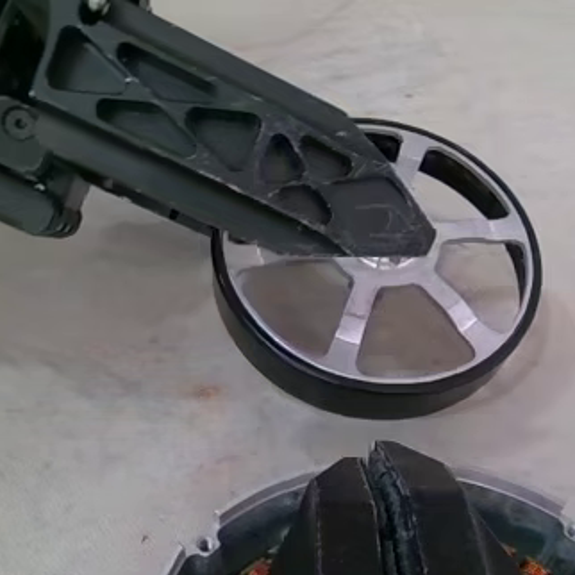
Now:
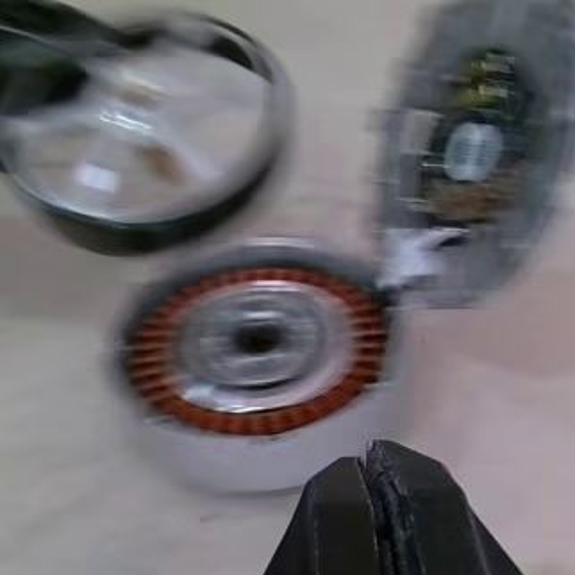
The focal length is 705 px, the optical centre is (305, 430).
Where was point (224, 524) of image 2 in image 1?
out of view
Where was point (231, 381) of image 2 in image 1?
out of view
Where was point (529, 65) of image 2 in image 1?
out of view
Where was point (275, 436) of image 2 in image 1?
out of view
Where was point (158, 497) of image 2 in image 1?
out of view
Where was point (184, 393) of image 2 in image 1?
out of view
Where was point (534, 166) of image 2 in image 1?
out of view
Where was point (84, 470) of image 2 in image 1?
out of view
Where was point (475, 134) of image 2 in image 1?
out of view
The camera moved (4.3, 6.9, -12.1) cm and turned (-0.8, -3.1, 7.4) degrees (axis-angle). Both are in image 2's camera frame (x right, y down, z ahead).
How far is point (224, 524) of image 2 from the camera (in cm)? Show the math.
Match in image 1: out of view, so can't triangulate
Estimated depth: about 20.7 cm
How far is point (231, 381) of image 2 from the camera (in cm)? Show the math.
Match in image 1: out of view, so can't triangulate
Estimated depth: about 21.1 cm
